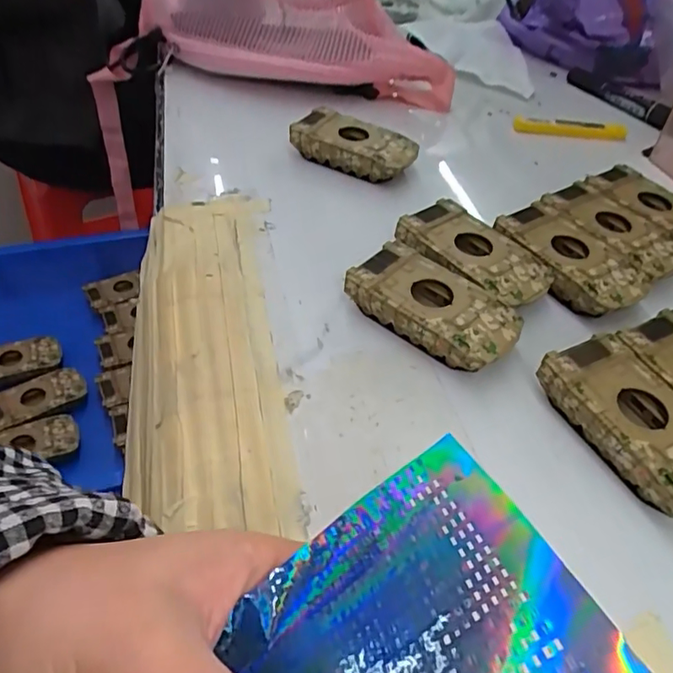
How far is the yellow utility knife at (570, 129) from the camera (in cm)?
51.5
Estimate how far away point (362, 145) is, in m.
0.427
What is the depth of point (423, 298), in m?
0.306
